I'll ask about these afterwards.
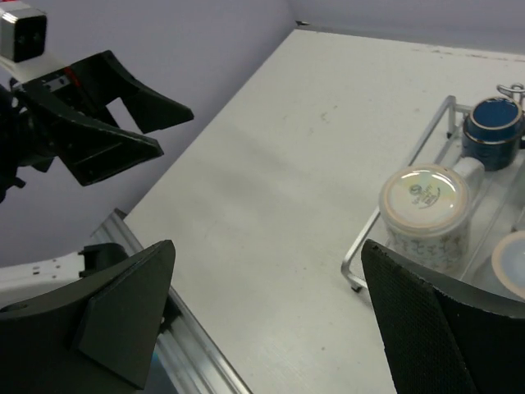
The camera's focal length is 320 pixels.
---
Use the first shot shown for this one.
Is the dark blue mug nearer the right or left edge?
Right.

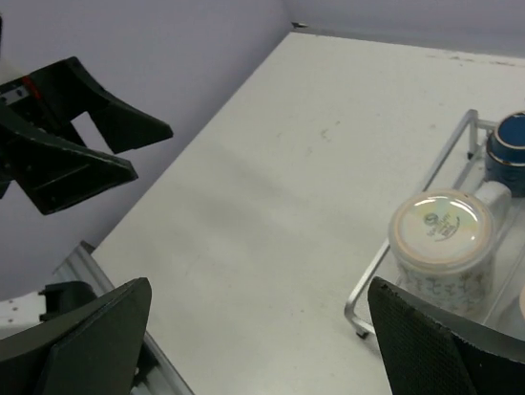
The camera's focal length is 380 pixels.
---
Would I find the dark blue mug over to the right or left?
Right.

